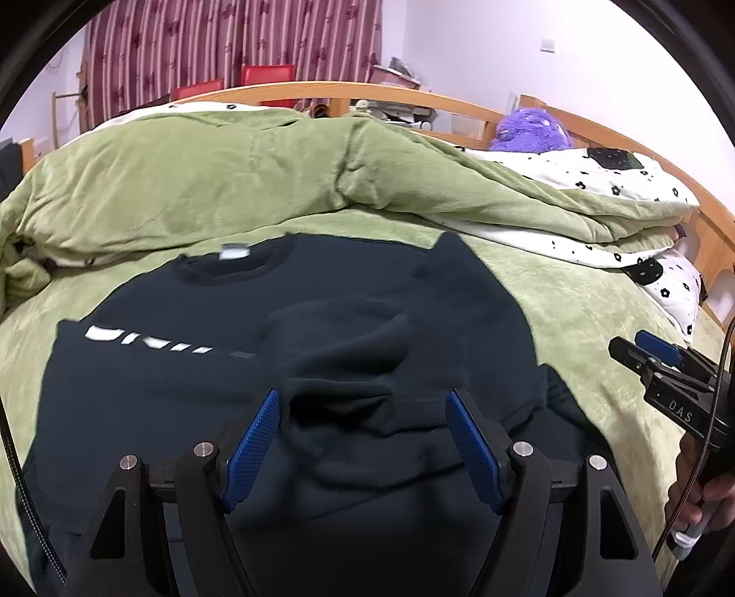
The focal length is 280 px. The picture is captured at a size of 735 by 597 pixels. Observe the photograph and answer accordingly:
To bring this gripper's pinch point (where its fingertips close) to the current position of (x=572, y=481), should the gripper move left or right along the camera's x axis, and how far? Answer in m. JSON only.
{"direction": "right", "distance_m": 0.064}

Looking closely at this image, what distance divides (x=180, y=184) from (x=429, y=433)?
0.485 meters

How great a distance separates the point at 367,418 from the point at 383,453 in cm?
2.6

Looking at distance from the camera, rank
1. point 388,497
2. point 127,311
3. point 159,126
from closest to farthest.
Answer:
point 388,497 → point 127,311 → point 159,126

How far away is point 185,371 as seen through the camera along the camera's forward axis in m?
0.201

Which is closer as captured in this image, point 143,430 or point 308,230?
point 143,430

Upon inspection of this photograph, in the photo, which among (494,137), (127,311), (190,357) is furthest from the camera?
(494,137)

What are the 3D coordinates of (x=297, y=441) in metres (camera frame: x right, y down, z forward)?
(-0.043, 0.081, 0.173)

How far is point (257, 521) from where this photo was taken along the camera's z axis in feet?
0.437

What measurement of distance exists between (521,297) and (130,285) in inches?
20.09

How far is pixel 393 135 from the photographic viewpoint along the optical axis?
42.8cm

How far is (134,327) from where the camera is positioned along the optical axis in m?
0.227

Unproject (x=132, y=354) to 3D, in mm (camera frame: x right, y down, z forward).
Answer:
(-214, 33, 198)

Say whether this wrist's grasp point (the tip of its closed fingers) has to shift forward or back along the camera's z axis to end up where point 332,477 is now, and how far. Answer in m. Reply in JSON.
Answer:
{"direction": "forward", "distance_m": 0.030}

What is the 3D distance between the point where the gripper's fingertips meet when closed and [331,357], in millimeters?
60

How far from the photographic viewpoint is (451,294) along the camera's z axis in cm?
28.4

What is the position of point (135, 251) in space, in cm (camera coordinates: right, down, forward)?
(-37.6, -11.0, 34.5)

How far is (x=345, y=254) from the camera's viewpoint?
1.140 feet

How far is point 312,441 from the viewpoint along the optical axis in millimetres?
175

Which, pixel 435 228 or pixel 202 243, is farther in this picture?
pixel 435 228

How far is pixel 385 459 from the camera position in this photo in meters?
0.172

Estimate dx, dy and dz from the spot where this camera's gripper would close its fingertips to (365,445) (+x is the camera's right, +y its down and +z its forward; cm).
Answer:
(0.2, 5.1, 4.8)

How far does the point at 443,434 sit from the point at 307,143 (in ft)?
1.540

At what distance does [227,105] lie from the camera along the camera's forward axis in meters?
0.469

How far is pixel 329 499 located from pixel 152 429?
0.143 m

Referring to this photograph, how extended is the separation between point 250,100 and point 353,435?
0.816 meters

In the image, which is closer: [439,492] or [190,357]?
[439,492]
